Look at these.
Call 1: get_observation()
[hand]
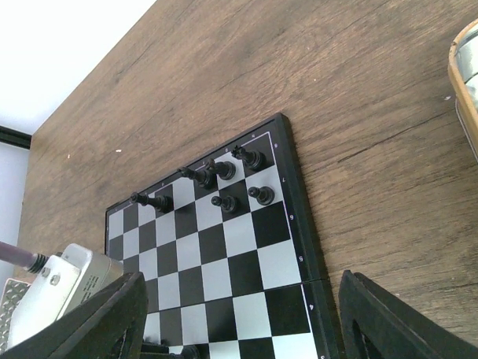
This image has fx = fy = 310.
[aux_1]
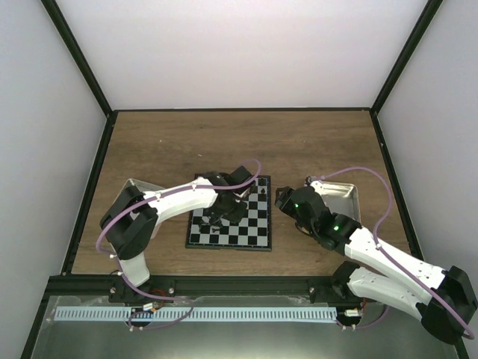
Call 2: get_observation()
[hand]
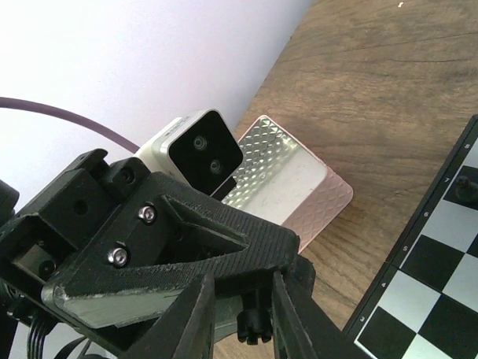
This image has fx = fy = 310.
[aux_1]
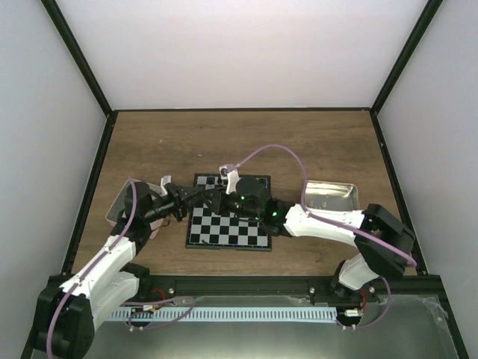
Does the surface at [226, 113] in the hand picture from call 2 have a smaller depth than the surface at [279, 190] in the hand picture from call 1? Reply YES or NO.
NO
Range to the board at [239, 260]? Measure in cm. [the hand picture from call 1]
approximately 25.6 cm
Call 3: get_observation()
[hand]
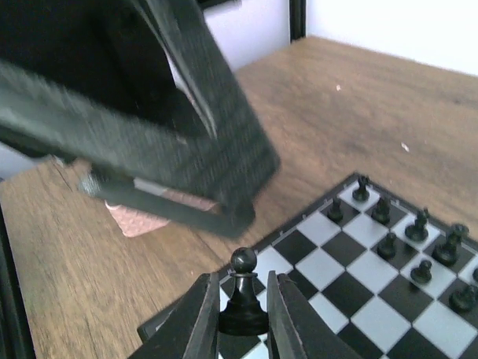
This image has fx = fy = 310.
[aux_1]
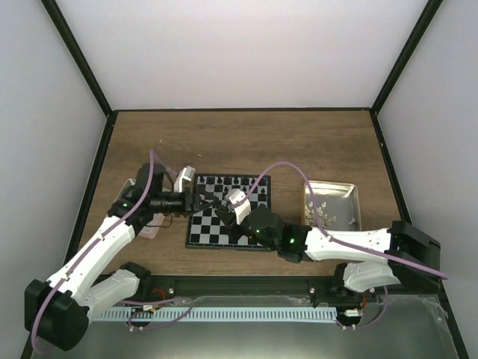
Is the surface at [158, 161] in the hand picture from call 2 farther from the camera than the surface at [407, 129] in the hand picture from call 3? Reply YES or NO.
NO
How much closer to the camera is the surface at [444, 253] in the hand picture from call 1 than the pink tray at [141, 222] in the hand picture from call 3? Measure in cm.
16.5 cm
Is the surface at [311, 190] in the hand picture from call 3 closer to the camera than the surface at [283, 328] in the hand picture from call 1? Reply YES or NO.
NO
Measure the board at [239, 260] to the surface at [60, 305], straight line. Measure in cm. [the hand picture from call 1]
approximately 13.3 cm
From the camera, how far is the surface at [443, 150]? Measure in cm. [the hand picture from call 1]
approximately 19.7 cm
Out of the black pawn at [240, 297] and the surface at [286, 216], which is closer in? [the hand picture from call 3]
the black pawn at [240, 297]
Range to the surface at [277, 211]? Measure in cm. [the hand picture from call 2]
approximately 39.1 cm
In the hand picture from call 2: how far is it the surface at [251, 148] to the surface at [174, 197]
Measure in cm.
approximately 32.4 cm
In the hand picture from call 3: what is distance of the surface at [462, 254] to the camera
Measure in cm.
approximately 26.8 cm
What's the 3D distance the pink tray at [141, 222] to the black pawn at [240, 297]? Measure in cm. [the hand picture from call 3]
approximately 28.3 cm
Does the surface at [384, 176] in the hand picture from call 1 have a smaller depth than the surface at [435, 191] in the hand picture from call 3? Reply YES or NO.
YES
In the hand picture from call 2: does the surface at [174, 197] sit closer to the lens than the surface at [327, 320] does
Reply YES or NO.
NO
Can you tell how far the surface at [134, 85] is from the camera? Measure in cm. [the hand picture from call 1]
approximately 48.3 cm
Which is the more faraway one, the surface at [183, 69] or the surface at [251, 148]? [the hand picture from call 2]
the surface at [183, 69]
